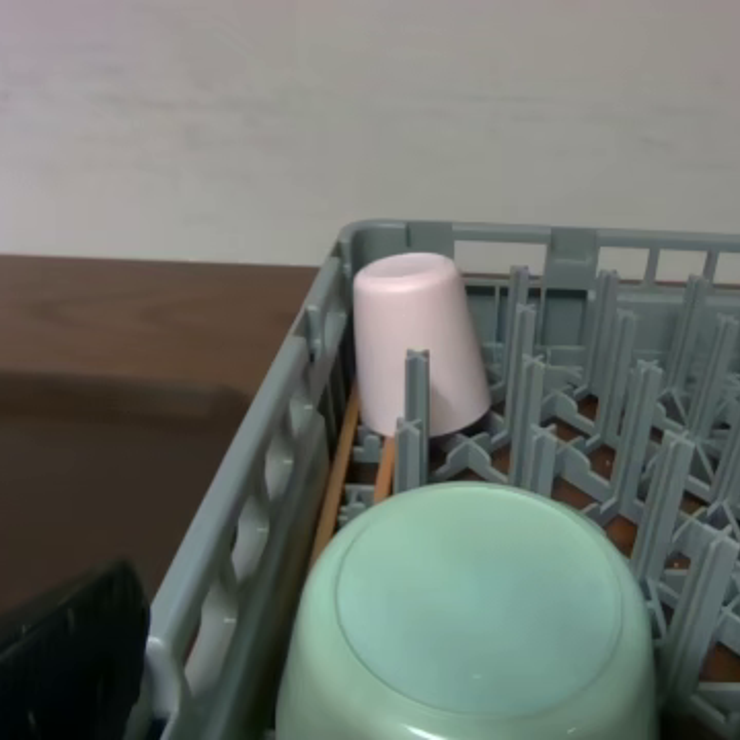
How far off is the bowl seen at (469, 615) from the hand's fingertips?
Options: 4.2 cm | 6.0 cm | 8.5 cm
Answer: 8.5 cm
